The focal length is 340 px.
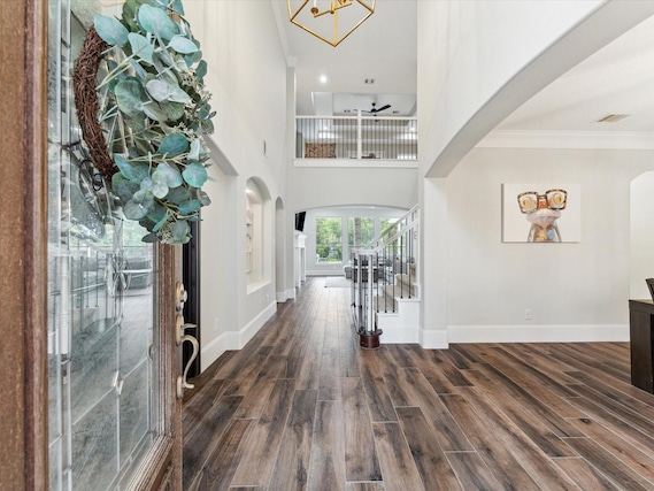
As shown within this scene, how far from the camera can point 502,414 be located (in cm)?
239

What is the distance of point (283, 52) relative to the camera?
6.54 m

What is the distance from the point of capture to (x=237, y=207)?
3.98 meters

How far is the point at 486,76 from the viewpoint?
2.12m

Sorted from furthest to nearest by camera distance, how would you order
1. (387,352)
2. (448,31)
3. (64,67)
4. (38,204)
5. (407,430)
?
1. (387,352)
2. (448,31)
3. (407,430)
4. (64,67)
5. (38,204)

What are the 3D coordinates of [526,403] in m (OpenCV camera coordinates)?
(1.56, 1.23, 2.57)

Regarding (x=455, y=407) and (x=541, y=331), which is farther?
(x=541, y=331)

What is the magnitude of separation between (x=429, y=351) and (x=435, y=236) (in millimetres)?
1339

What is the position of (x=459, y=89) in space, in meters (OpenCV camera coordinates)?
(1.05, -1.24, 2.63)

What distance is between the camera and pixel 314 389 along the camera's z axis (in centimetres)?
287

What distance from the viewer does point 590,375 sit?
3090mm

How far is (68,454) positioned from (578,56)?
2365 millimetres

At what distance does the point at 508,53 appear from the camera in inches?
73.4

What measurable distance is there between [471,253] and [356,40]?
4603mm

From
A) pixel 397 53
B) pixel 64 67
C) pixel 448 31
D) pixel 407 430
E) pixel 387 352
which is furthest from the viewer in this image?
pixel 397 53

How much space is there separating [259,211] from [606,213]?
4.95 metres

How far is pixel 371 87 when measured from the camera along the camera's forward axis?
8.16 m

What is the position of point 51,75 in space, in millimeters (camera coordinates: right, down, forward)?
(-502, -310, 640)

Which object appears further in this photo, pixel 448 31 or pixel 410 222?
pixel 410 222

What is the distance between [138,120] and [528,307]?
15.3 feet

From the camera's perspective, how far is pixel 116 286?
35.2 inches

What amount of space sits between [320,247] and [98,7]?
1377cm
